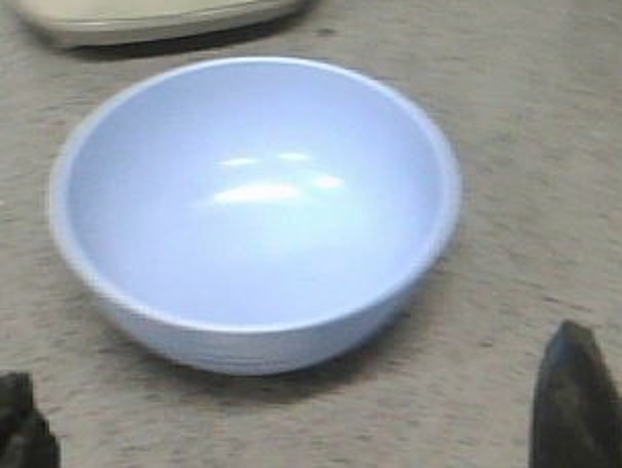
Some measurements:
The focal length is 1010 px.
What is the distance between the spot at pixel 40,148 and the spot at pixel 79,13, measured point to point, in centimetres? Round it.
They're about 6 centimetres apart.
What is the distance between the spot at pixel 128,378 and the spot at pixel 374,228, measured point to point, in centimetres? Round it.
They're about 11 centimetres apart.
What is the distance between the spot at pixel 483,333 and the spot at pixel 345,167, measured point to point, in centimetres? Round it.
They're about 8 centimetres apart.
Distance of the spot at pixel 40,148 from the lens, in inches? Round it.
It's 17 inches away.
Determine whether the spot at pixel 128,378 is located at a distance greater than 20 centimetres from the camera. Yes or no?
yes
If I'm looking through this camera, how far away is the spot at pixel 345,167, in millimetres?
The depth is 391 millimetres.
